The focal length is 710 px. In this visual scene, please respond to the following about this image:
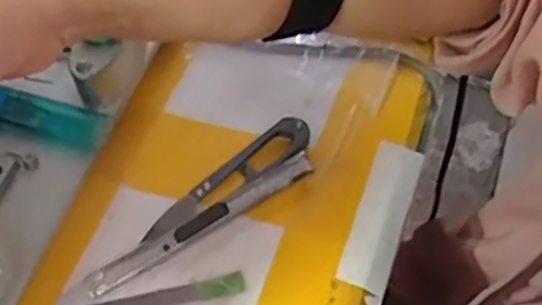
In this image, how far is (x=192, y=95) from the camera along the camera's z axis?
394 millimetres

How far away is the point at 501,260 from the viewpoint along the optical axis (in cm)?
38.5

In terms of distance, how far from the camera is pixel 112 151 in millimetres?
371

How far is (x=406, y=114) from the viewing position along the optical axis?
1.275ft

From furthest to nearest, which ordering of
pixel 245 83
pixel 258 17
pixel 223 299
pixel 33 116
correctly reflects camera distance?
1. pixel 245 83
2. pixel 33 116
3. pixel 223 299
4. pixel 258 17

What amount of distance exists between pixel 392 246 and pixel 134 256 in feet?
0.407

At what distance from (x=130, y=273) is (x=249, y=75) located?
135 millimetres

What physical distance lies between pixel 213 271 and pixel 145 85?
0.121 m

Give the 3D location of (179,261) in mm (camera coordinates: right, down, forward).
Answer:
(-43, 52, 331)

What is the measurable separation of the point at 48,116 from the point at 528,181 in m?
0.238

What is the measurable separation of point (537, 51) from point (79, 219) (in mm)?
223

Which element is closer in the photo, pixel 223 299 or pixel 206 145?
pixel 223 299

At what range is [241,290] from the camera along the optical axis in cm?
32.5

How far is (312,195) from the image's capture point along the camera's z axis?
35.6 cm

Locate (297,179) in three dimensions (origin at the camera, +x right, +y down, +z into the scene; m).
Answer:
(0.013, 0.013, 0.355)

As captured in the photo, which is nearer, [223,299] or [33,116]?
[223,299]

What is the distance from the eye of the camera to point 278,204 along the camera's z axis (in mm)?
350

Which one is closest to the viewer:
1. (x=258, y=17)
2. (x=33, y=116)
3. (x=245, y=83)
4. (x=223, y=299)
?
(x=258, y=17)

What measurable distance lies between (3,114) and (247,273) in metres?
0.149

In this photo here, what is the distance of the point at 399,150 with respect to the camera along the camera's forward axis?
0.371 metres

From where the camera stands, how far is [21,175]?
342 millimetres

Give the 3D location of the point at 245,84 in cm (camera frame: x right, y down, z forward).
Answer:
(-1.5, -3.8, 40.0)

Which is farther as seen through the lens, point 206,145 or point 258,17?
point 206,145
